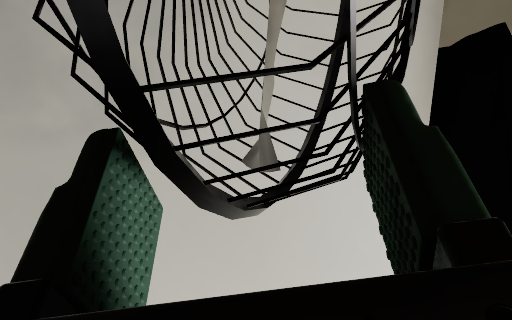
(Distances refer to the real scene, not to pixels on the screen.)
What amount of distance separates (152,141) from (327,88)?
203mm

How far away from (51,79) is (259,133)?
293mm

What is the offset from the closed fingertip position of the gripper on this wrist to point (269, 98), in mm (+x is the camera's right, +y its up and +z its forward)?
(8, 25, 55)

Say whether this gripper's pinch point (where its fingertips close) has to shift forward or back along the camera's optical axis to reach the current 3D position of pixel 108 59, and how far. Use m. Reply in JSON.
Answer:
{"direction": "back", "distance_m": 0.055}

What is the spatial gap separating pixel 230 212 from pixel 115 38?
0.08m

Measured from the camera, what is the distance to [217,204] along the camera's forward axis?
0.425 ft

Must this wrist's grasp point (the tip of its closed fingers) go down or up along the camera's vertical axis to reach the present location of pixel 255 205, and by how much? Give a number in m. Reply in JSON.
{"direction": "down", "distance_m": 0.019}

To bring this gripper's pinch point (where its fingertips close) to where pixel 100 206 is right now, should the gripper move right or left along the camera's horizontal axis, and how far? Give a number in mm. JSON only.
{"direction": "left", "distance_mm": 37}

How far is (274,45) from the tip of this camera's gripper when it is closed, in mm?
39

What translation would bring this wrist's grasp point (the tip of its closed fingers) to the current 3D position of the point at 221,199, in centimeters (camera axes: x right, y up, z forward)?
(-0.9, -1.4, -0.3)

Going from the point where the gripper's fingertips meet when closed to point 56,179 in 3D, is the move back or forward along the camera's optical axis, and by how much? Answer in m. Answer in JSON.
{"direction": "forward", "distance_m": 0.189}

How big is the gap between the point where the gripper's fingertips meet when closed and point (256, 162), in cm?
3.2

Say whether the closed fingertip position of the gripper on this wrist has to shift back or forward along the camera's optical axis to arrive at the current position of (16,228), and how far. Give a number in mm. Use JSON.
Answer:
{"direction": "forward", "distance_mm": 166}

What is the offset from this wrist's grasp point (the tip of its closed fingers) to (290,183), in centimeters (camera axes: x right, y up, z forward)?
(1.3, -1.0, 0.2)

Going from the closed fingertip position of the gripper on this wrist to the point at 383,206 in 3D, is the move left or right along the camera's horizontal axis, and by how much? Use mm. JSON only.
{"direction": "right", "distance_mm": 35}

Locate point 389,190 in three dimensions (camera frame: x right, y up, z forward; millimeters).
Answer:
(31, -7, 97)

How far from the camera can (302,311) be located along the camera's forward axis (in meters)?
0.06

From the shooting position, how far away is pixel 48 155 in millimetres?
321

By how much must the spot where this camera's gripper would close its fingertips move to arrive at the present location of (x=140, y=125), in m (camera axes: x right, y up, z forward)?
(-0.023, 0.005, -0.042)

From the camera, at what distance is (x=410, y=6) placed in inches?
4.75
